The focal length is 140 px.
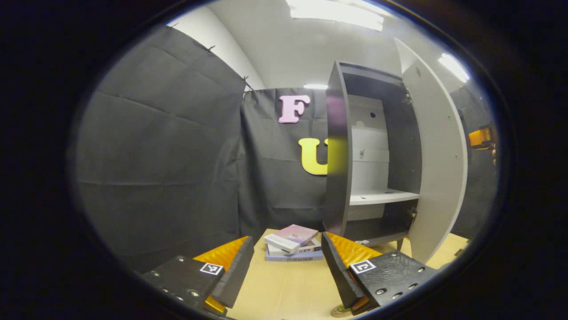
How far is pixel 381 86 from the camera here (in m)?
0.503

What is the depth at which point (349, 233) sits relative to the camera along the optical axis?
1.663ft

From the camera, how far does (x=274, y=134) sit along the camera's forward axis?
1.116 metres

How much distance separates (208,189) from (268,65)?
261.8 cm

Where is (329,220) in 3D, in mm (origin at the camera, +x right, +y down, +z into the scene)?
(209, 298, 567)

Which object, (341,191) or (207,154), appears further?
(207,154)

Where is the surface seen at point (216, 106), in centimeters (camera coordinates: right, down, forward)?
(-46.9, -44.3, 83.9)

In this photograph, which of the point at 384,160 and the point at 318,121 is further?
the point at 318,121

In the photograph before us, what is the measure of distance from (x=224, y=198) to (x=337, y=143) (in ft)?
2.672

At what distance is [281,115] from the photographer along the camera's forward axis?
118.1 centimetres

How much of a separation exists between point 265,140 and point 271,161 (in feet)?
0.641

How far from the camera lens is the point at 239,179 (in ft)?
3.325

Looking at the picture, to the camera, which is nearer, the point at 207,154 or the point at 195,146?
the point at 195,146

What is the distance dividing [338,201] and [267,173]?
645mm

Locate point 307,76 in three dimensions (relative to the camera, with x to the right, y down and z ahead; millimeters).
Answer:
(487, -1983, 2391)

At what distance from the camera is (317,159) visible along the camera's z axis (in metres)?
1.051

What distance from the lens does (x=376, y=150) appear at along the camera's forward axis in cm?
68.2

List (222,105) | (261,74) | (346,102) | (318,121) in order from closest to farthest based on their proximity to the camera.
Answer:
(346,102) < (222,105) < (318,121) < (261,74)

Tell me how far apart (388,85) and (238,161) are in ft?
3.697

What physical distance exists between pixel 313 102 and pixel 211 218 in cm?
133.0

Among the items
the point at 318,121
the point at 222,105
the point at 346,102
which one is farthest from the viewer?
the point at 318,121

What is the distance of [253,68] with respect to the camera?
209.9cm

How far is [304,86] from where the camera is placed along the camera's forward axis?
2758 millimetres
